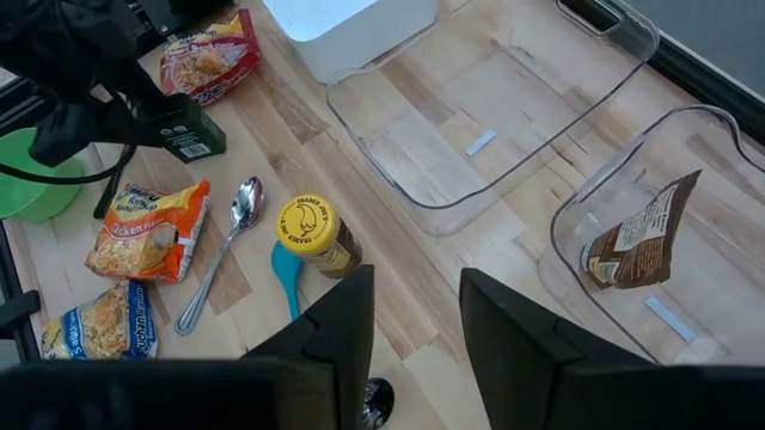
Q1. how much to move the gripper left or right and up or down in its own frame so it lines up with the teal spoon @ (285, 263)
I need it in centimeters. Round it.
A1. left: 11 centimeters, then down: 13 centimeters

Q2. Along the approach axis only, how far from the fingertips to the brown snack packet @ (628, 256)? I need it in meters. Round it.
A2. ~0.17 meters

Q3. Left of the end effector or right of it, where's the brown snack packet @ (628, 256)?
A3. right

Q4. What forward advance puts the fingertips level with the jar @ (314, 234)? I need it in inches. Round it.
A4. ~7 inches

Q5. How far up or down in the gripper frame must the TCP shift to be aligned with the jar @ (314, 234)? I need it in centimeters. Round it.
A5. down: 6 centimeters

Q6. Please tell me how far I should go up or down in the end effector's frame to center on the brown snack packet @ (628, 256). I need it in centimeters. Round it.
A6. down: 7 centimeters

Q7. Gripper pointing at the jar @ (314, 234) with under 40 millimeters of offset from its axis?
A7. no

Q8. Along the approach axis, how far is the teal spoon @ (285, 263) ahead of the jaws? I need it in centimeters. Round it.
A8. ~26 centimeters

